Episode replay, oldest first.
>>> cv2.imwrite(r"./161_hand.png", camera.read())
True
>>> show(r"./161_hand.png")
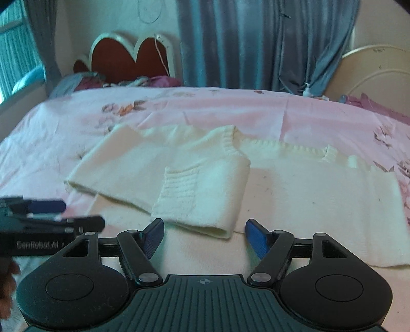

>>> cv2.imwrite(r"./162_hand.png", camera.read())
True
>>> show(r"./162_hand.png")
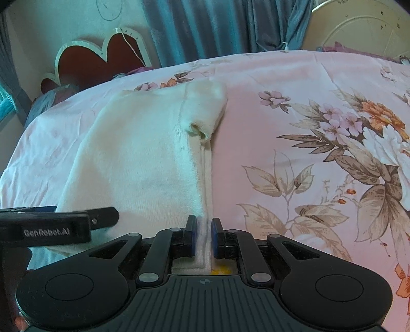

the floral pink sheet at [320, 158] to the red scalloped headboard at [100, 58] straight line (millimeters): 1813
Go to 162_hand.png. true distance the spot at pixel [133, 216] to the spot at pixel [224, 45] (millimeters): 1496
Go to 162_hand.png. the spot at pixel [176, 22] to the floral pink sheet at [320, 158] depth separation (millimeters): 864
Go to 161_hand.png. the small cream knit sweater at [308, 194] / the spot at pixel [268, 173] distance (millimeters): 53
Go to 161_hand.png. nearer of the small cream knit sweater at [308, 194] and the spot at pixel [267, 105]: small cream knit sweater at [308, 194]
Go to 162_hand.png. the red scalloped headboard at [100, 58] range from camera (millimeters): 1250
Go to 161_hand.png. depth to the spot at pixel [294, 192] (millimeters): 187
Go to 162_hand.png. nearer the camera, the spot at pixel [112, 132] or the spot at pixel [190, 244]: spot at pixel [190, 244]
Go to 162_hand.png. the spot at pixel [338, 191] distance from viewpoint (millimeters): 142
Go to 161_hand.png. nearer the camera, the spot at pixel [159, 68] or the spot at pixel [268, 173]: spot at pixel [268, 173]
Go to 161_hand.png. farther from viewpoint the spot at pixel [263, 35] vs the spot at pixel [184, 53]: spot at pixel [184, 53]
